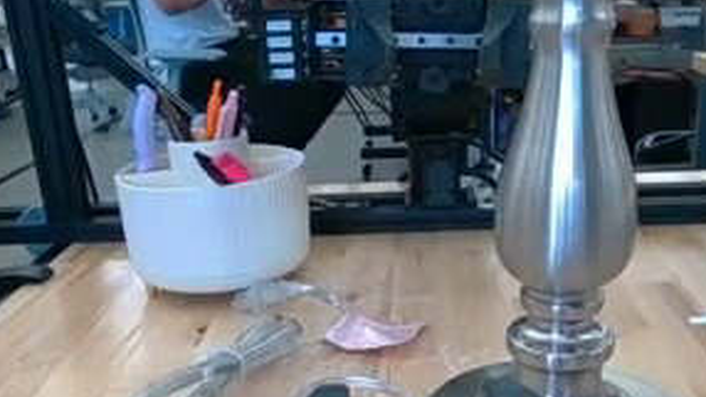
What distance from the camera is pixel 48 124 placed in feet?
2.469

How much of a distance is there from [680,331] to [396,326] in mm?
187

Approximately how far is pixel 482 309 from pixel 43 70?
0.456m

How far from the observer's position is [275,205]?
59.0 centimetres

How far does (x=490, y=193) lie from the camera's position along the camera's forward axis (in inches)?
30.02

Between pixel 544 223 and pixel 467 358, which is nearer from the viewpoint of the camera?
pixel 544 223

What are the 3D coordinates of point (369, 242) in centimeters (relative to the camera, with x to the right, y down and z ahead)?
(1.4, 4.2, 72.6)

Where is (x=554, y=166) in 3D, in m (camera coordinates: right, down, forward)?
(0.077, -0.011, 0.310)

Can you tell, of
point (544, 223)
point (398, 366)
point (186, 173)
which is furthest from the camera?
point (186, 173)

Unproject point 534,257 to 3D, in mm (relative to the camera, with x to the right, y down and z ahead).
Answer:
(72, 24, 317)

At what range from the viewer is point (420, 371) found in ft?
1.598

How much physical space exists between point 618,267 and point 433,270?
0.335m

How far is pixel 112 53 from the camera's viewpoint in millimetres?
738

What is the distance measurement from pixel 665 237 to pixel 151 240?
1.413ft

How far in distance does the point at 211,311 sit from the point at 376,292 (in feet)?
0.418

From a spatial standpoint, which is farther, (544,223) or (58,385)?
(58,385)

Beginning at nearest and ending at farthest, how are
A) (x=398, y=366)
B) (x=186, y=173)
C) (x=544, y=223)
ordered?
(x=544, y=223), (x=398, y=366), (x=186, y=173)

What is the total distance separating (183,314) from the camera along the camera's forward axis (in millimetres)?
596

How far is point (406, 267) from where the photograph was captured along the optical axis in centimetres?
65.8

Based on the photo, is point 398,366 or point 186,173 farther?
point 186,173

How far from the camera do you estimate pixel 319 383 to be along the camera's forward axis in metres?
0.476

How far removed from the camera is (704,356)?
0.483 metres

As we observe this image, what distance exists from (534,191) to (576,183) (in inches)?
0.63
